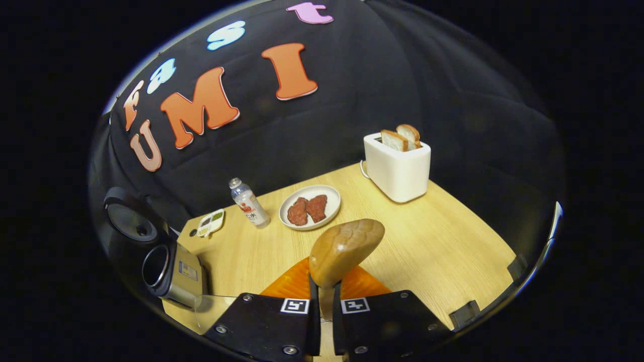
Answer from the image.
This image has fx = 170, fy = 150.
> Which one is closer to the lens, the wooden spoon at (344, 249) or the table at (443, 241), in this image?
the wooden spoon
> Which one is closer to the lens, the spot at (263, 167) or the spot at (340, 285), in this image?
the spot at (340, 285)
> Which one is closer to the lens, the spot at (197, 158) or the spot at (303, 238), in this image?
the spot at (303, 238)
